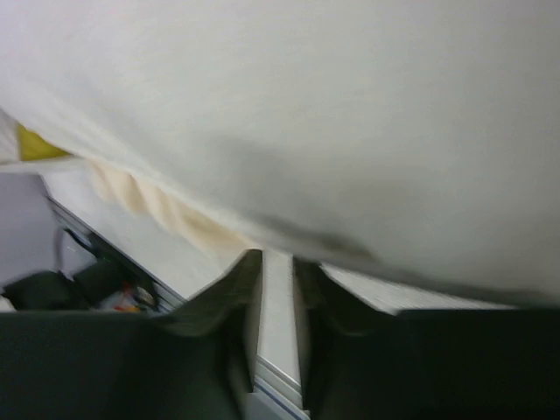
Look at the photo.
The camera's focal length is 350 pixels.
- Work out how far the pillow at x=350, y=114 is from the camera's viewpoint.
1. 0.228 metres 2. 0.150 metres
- 2. 0.150 metres
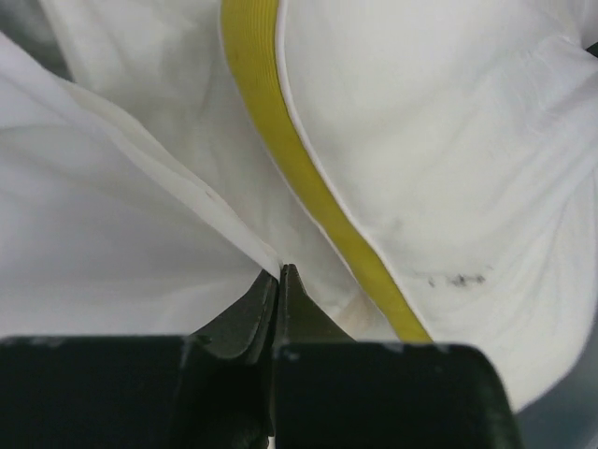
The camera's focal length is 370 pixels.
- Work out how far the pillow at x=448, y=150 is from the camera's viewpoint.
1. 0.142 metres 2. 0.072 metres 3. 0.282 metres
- 3. 0.282 metres
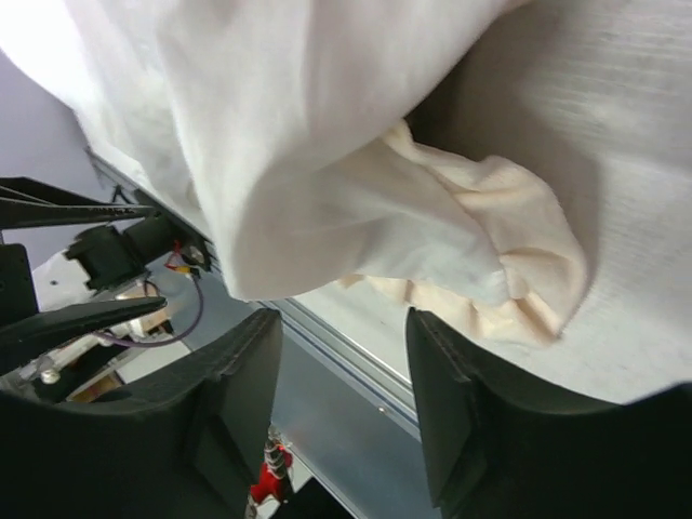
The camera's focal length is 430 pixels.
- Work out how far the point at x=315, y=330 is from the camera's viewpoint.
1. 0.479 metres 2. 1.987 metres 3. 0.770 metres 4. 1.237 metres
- 1. 0.479 metres
